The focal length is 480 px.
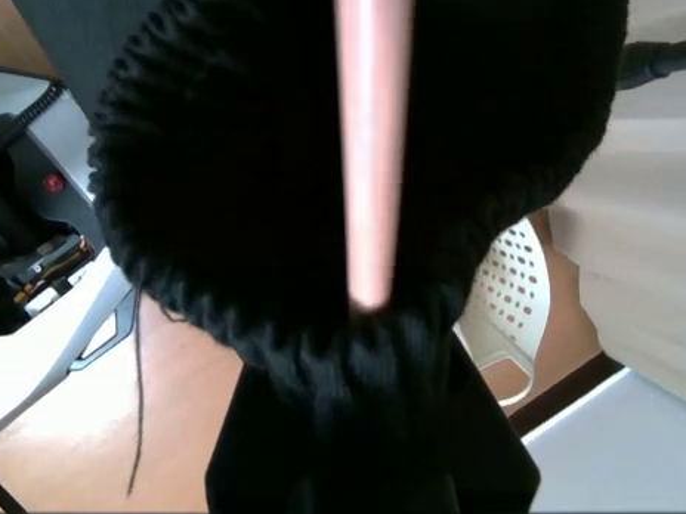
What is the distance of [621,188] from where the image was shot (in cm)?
94.4

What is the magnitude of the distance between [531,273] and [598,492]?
1.781ft

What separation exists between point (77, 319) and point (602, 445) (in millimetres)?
1238

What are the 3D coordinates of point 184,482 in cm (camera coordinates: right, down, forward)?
(-43.4, 61.4, 124.1)

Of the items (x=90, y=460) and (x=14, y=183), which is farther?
(x=90, y=460)

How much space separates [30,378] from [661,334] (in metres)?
1.303

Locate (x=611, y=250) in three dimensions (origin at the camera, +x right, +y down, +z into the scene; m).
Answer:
(0.588, -0.014, 1.089)

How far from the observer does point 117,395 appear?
1132 mm

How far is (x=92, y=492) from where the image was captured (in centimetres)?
117.2

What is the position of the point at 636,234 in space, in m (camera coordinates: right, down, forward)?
(0.574, -0.045, 0.973)

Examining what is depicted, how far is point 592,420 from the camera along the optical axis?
1.266 m

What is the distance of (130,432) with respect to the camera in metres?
1.161

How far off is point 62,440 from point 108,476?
154 millimetres

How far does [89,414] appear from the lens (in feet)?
3.669

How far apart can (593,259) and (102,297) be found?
1102mm

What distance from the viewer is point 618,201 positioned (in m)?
0.970

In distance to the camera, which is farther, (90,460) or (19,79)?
(90,460)

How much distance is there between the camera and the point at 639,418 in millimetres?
1202

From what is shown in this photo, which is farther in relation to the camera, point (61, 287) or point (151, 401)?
point (151, 401)

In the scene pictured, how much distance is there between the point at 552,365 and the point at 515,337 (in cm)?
46.0

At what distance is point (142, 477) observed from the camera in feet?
3.950
